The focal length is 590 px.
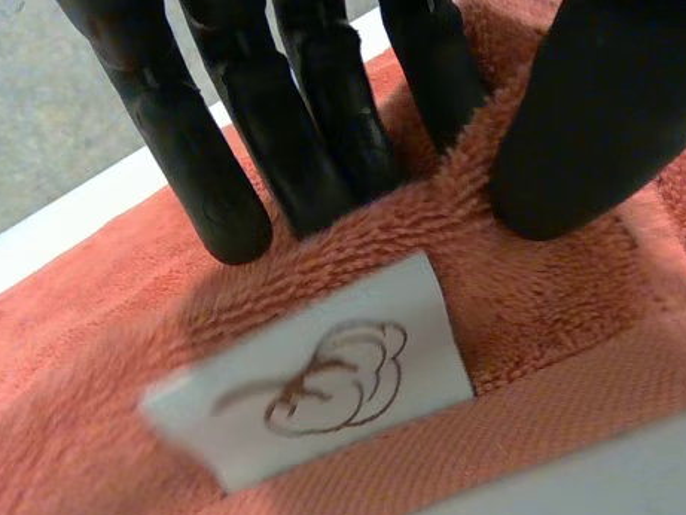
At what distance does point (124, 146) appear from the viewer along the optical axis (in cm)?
59.5

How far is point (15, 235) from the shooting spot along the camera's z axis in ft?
1.829

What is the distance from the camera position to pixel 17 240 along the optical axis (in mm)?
540

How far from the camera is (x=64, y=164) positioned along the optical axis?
0.586 metres

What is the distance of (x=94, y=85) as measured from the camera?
570 mm

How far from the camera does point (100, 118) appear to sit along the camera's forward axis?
1.907ft

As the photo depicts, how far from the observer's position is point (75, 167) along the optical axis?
0.589 metres
